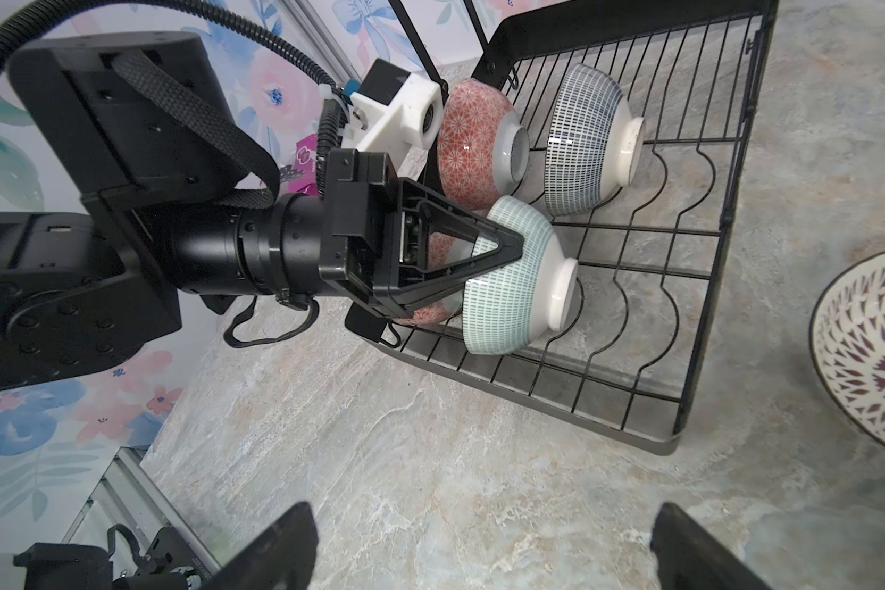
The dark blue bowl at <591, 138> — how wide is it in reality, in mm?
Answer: about 76 mm
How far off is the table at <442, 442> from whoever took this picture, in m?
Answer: about 0.331 m
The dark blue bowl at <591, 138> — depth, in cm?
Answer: about 27.3 cm
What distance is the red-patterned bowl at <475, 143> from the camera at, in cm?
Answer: about 32.1 cm
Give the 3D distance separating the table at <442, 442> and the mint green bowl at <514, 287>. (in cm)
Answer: about 17.2 cm
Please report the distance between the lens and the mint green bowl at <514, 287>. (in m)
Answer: about 0.228 m
